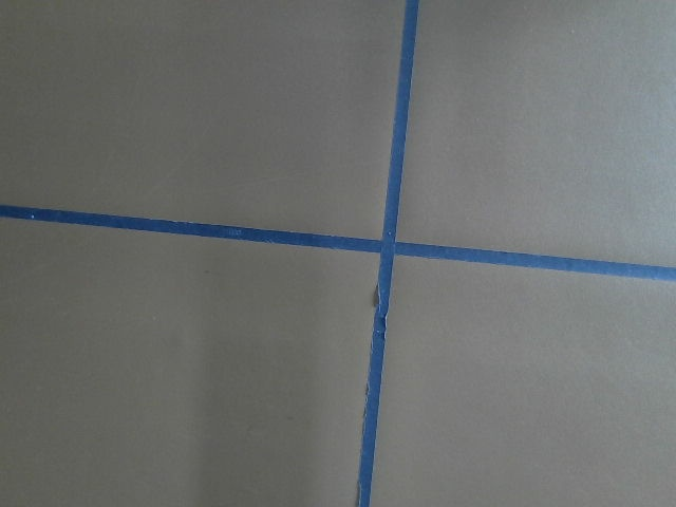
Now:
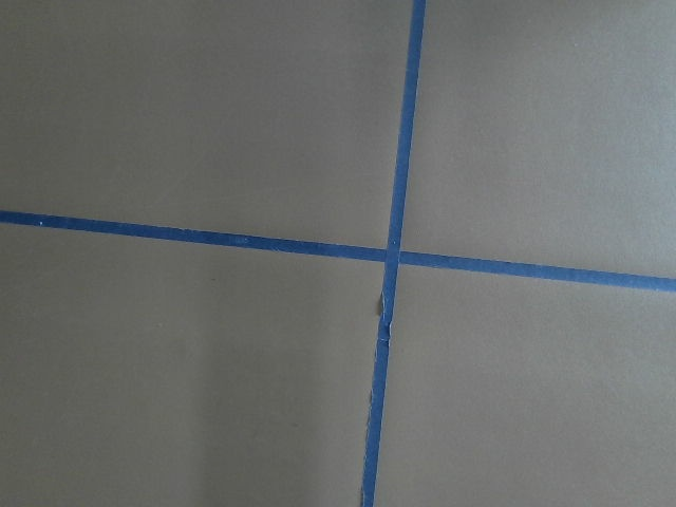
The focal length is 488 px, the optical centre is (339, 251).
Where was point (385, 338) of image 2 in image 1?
[380, 330]
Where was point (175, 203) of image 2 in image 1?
[168, 195]
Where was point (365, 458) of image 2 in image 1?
[362, 451]
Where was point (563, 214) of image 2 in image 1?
[560, 203]
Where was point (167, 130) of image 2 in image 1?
[159, 121]
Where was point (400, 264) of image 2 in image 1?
[396, 255]
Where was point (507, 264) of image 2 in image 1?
[504, 254]
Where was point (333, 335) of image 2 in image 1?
[328, 327]
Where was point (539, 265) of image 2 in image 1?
[536, 255]
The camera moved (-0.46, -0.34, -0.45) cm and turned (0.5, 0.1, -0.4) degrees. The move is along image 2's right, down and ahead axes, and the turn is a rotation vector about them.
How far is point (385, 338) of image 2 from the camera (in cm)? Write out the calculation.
In image 1: (380, 330)
Lens distortion: small
Corrected for the turn = (380, 330) rotated by (-0.5, -0.1, 0.4) degrees = (379, 335)
Disparity in x = 379 - 385 = -6 px, too small to triangulate
Estimated depth ≈ 38.1 cm
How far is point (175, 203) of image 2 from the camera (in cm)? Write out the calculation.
In image 1: (168, 195)
Lens distortion: small
Corrected for the turn = (168, 195) rotated by (-0.5, -0.1, 0.4) degrees = (168, 198)
Disparity in x = 168 - 175 = -7 px, too small to triangulate
Estimated depth ≈ 39.5 cm
